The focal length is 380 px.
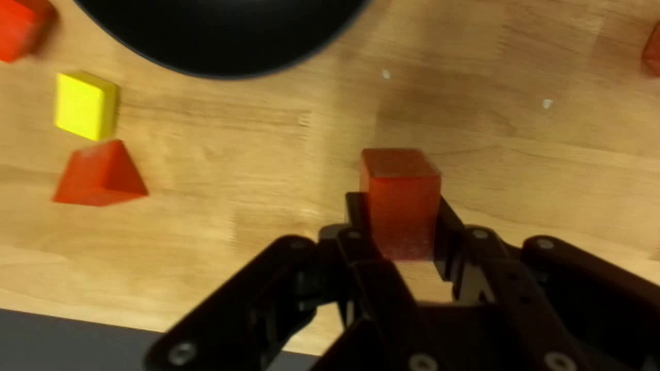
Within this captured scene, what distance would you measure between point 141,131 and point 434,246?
22.2cm

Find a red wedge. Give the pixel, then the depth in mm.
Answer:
(98,177), 252 mm

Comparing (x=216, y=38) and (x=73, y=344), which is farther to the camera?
(x=73, y=344)

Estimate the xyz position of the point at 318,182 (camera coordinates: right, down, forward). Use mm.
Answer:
(-10, -4, 277)

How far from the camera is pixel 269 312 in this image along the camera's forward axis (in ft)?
0.329

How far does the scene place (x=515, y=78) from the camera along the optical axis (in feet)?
0.785

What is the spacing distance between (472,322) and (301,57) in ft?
0.453

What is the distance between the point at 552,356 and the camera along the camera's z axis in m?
0.070

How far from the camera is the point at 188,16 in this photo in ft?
0.729

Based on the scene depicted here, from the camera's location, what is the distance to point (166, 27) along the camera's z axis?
0.680 ft

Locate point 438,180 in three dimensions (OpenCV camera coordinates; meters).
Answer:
(0.041, -0.003, 0.144)

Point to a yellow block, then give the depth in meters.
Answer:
(83, 105), 0.245 meters

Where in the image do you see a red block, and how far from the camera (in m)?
(405,206), 0.146 m

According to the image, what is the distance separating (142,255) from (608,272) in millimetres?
316

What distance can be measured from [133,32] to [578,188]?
293 mm

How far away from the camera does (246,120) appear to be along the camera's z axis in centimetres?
26.2

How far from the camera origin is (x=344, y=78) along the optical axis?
24.6 centimetres

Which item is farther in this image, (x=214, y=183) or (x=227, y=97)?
(x=214, y=183)

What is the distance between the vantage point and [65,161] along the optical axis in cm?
28.5
